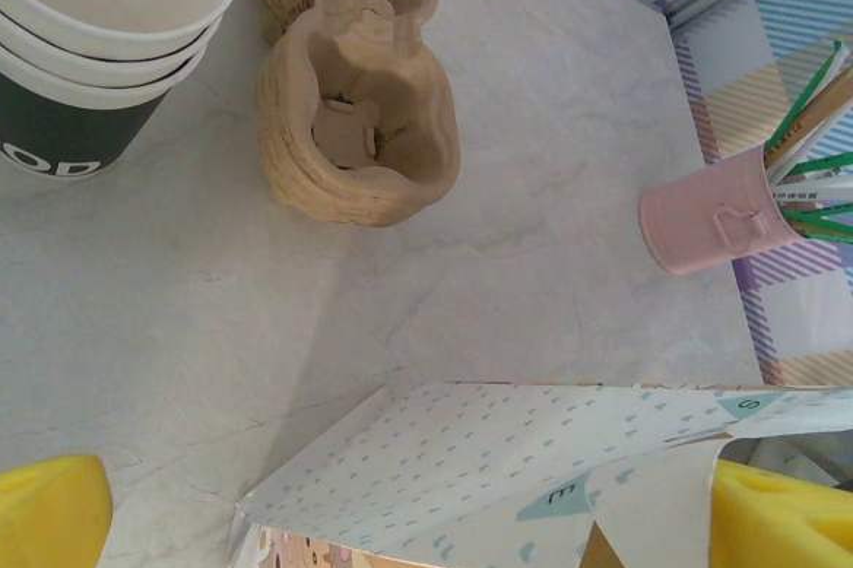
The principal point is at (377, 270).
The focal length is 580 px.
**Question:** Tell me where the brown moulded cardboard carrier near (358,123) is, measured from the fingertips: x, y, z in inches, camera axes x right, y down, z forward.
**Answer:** (-0.5, -4.8, 9.8)

